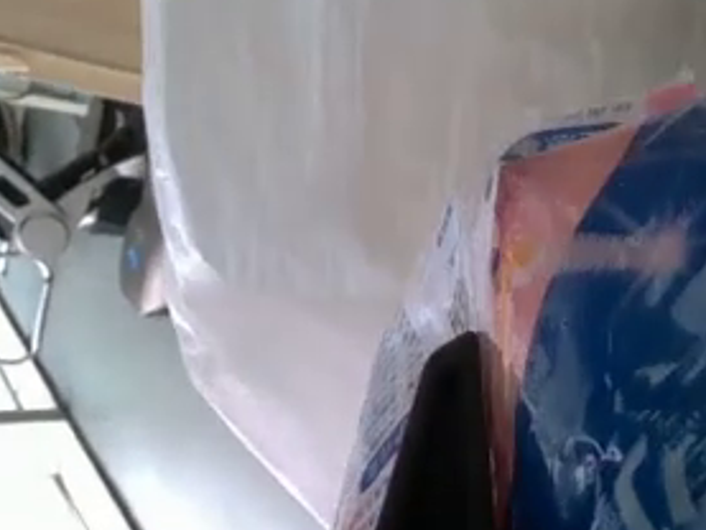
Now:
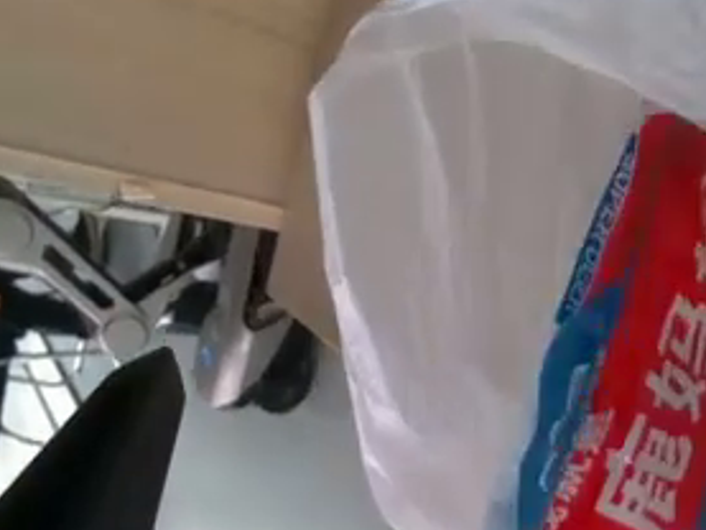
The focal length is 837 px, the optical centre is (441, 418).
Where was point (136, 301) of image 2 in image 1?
[54, 199]
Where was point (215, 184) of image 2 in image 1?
[100, 57]
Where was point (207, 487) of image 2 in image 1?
[142, 396]
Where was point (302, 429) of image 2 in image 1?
hidden
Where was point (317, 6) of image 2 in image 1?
out of view
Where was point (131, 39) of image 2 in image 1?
out of view
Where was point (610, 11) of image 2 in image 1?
out of view
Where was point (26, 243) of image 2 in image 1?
out of view
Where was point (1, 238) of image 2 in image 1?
out of view
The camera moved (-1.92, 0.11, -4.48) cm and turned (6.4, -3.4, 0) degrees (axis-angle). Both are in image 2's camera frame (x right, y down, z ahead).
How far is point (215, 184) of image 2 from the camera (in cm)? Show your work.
In image 1: (100, 57)
Lens distortion: small
Corrected for the turn = (100, 57) rotated by (-6.4, 3.4, 0) degrees = (169, 170)
Disparity in x = 169 - 215 = -46 px
Pixels from centre = 169 - 441 = -272 px
Depth = (focal length * move right - pixels from centre * move ahead) / disparity = (837 * (-1.92) - (-272) * (-4.48)) / (-46) = (-1607.04 - 1218.56) / (-46) = -2825.6 / (-46) = 61.4 cm
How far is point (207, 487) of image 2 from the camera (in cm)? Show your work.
In image 1: (142, 396)
Lens distortion: small
Corrected for the turn = (142, 396) rotated by (-6.4, 3.4, 0) degrees = (196, 489)
Disparity in x = 196 - 207 = -11 px
Pixels from centre = 196 - 441 = -245 px
Depth = (focal length * move right - pixels from centre * move ahead) / disparity = (837 * (-1.92) - (-245) * (-4.48)) / (-11) = (-1607.04 - 1097.6) / (-11) = -2704.64 / (-11) = 245.9 cm
